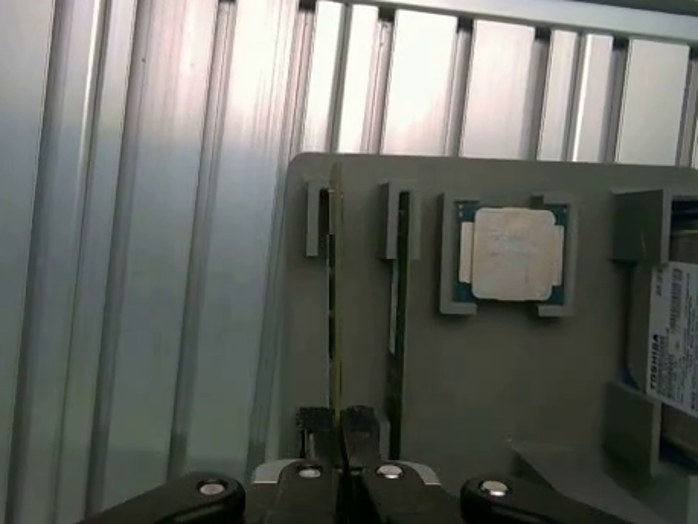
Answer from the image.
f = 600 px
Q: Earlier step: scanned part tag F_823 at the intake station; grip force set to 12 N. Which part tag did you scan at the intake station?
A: F_823
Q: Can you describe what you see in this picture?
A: My black gripper is at one of two thin upright boards in a grey fixture, which also holds a computer processor and a Toshiba-labelled drive, on a ribbed metal surface.
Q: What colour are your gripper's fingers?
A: Your question is about my gripper fingers, and they are black.
Q: Estimate the camera's range to the grey holder @ (494,380). [inches] Use a full sentence.
A: The camera's distance to the grey holder @ (494,380) comes out to 12.0 inches.
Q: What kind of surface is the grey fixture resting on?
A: A ribbed, silvery metal surface
